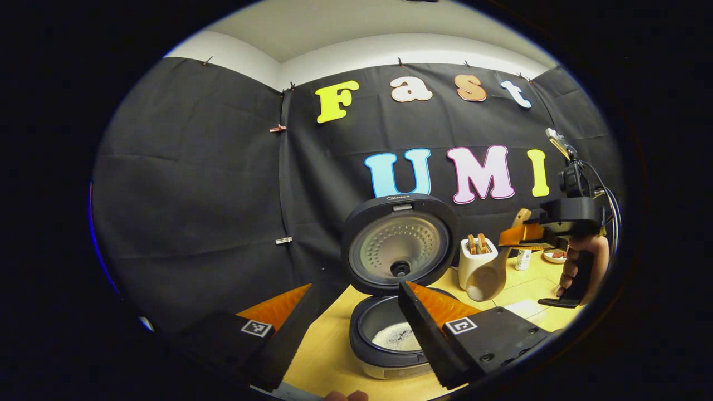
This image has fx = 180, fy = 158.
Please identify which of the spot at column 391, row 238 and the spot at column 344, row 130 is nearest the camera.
spot at column 391, row 238
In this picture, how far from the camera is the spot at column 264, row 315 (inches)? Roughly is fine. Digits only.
3
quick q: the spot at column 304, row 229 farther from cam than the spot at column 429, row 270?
Yep.
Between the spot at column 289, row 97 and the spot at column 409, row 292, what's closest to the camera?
spot at column 409, row 292
